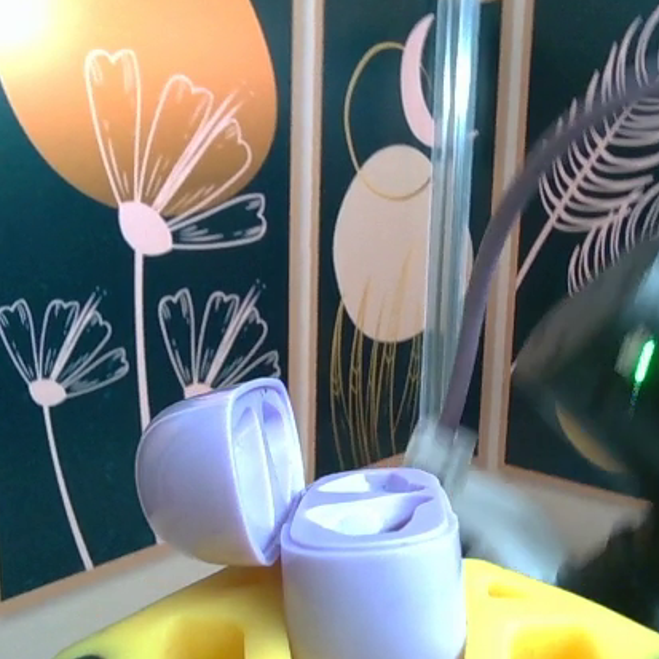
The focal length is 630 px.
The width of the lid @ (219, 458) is 22 mm.
